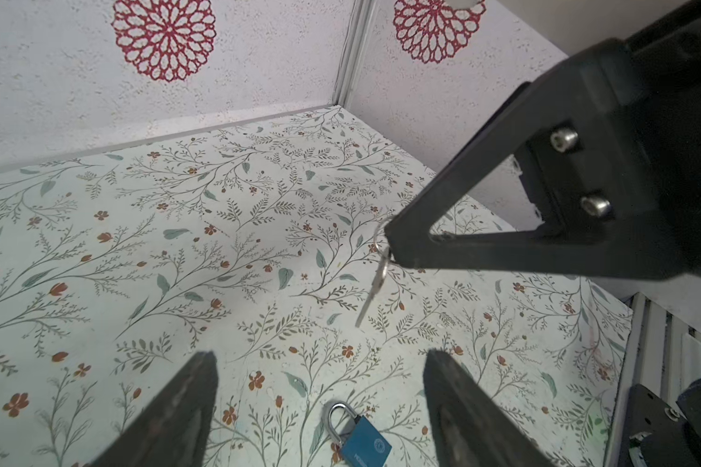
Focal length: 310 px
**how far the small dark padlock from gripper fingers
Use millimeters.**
255 millimeters

